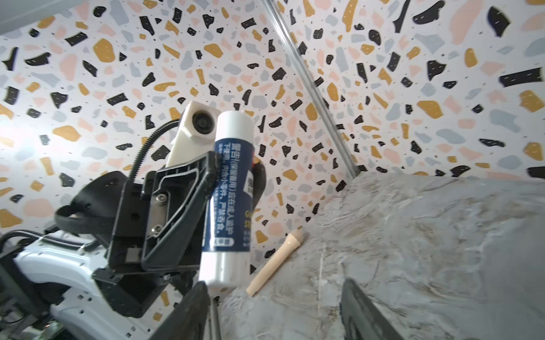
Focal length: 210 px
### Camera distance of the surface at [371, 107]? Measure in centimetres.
67.1

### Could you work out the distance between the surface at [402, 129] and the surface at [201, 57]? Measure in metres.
0.697

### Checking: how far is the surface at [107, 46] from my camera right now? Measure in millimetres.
650

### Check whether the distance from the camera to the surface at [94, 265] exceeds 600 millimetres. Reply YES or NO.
NO

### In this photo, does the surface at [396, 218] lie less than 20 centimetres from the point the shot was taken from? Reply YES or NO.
NO

